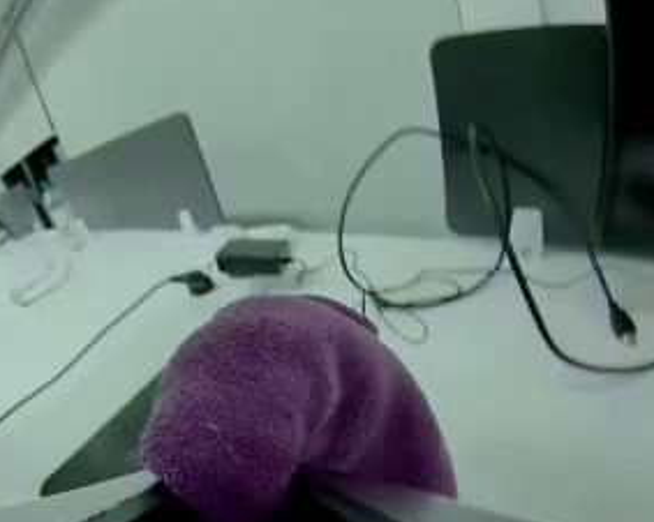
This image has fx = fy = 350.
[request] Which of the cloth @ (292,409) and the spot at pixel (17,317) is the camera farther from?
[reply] the spot at pixel (17,317)
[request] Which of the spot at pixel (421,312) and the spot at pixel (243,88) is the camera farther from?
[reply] the spot at pixel (243,88)
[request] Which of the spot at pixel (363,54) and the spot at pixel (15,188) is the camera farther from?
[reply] the spot at pixel (15,188)
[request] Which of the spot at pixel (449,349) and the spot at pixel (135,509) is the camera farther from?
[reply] the spot at pixel (449,349)
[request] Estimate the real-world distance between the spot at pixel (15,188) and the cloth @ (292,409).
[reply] 180.0 cm
